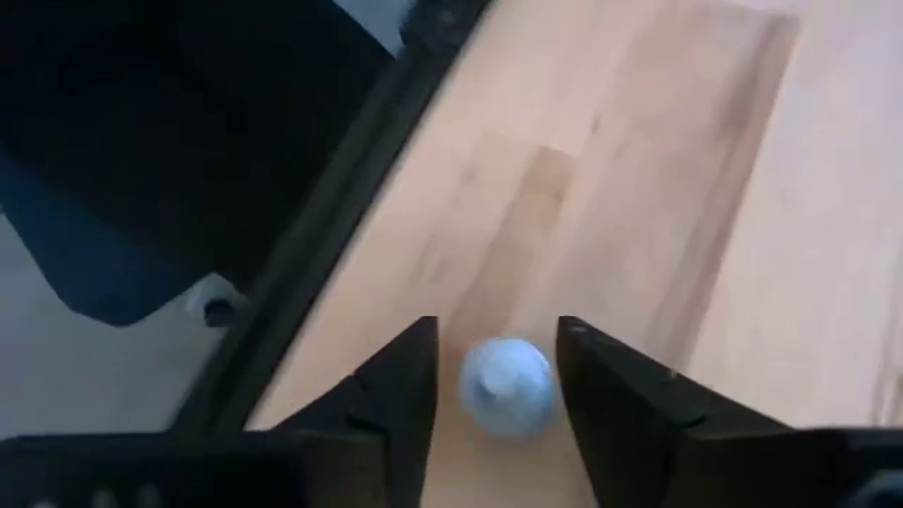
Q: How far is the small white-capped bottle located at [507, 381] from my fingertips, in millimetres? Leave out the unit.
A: 24
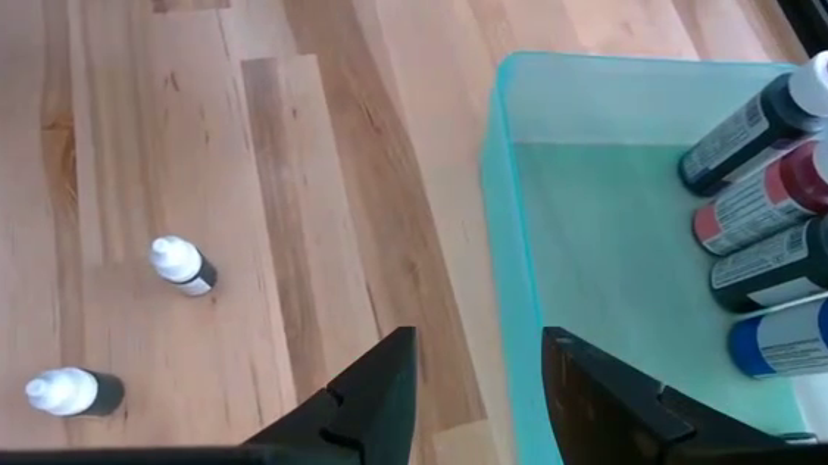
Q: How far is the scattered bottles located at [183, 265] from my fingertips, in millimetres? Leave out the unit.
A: 153
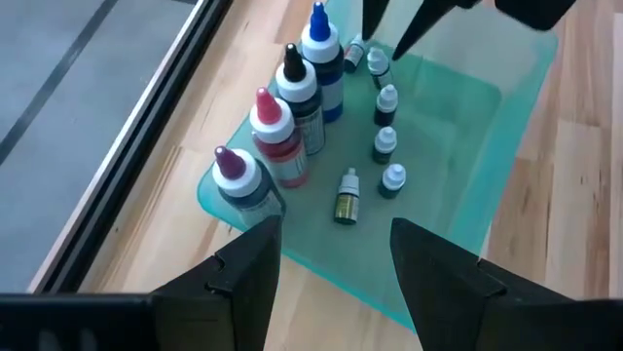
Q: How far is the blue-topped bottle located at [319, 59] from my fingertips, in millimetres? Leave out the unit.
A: 162
